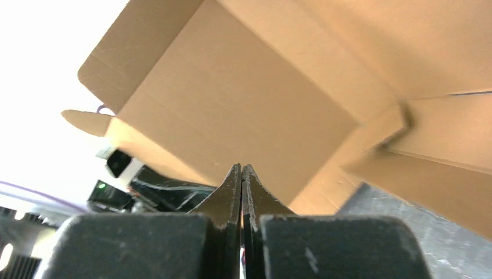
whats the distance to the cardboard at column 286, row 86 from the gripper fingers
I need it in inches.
8.1 inches
